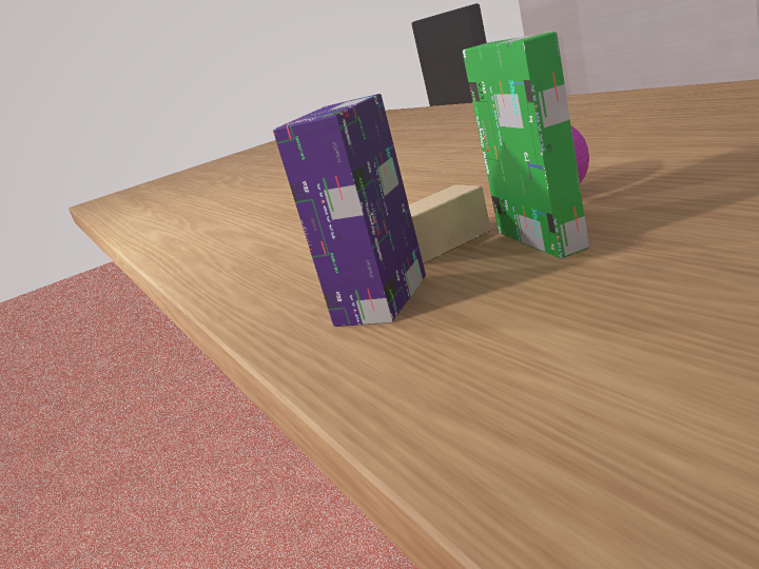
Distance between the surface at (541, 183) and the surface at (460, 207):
8 cm
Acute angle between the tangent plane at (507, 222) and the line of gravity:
0 degrees
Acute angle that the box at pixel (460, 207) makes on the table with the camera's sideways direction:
35 degrees
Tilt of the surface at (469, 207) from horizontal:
90 degrees
